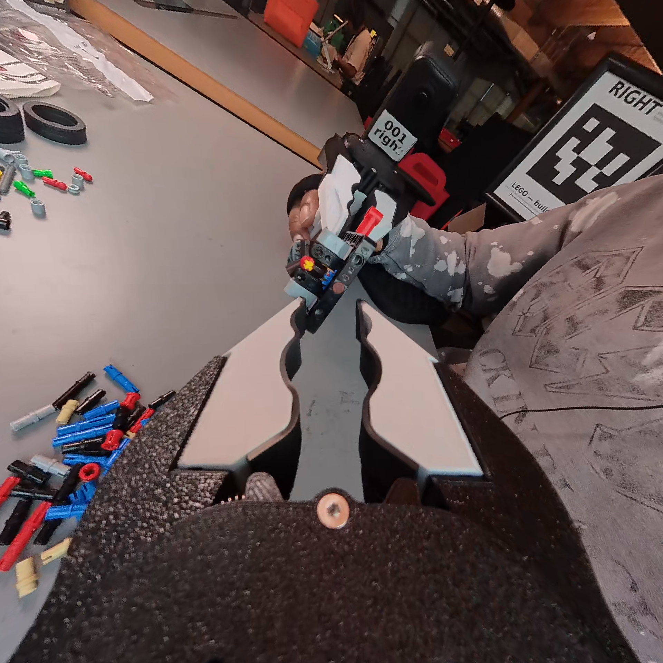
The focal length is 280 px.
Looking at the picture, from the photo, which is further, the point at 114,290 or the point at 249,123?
the point at 249,123

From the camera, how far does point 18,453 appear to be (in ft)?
0.437

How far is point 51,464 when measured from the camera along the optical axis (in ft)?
0.435

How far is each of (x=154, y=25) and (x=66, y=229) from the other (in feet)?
1.889

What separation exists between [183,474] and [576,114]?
90.4 cm

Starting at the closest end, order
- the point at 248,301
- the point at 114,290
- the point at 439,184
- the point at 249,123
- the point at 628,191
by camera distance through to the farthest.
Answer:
the point at 114,290, the point at 248,301, the point at 628,191, the point at 249,123, the point at 439,184

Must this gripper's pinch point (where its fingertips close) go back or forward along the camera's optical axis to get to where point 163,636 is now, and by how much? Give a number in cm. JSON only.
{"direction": "back", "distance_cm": 11.4}

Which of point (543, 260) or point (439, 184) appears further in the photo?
point (439, 184)

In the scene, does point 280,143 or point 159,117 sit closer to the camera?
point 159,117

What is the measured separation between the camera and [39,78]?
0.959 feet

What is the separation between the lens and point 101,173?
0.886ft

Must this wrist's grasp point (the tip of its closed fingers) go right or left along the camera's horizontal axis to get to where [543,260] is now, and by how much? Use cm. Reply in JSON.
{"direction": "right", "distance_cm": 28.1}

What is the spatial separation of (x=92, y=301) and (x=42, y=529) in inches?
5.34

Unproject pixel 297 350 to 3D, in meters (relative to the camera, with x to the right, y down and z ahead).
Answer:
(-0.013, 0.007, 0.105)

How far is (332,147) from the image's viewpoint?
230mm

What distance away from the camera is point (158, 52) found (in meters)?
0.475

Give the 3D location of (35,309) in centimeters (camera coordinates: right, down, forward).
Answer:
(-18.4, -1.4, 17.3)

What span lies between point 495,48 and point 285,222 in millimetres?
6368

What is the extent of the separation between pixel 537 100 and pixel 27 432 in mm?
6858

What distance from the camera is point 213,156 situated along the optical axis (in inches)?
15.86

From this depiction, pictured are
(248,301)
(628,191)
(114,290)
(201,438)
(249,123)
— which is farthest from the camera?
(249,123)

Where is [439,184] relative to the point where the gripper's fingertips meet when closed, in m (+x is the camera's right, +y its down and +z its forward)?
(0.376, -0.498, 0.816)

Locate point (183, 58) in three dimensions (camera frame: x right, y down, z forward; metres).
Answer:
(-0.257, -0.474, 0.484)

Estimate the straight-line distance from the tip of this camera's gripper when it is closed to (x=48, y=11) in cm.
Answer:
62.7

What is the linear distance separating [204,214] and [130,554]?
33.5 cm

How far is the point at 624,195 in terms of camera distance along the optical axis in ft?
1.031

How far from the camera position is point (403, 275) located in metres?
0.415
